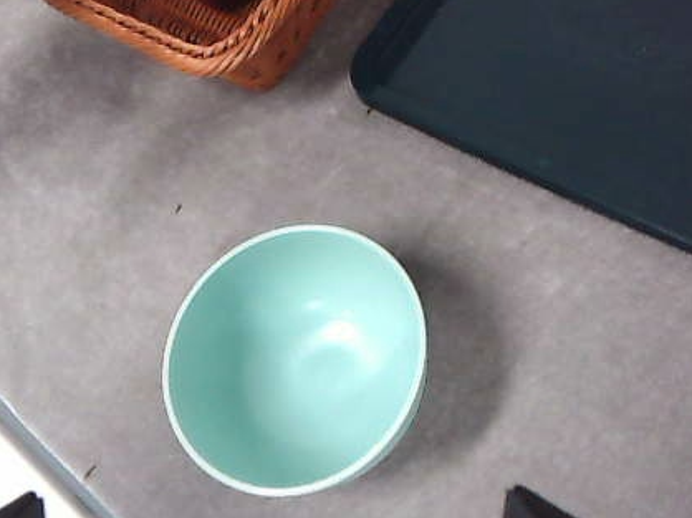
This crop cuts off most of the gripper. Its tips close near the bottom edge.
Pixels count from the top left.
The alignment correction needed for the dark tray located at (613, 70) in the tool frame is 16.1 cm right and 6.0 cm up.
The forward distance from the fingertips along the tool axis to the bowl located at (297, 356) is 23.9 cm.
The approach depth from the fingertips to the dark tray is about 27.5 cm.
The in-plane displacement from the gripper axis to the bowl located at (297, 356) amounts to 1.1 cm right and 7.3 cm down.
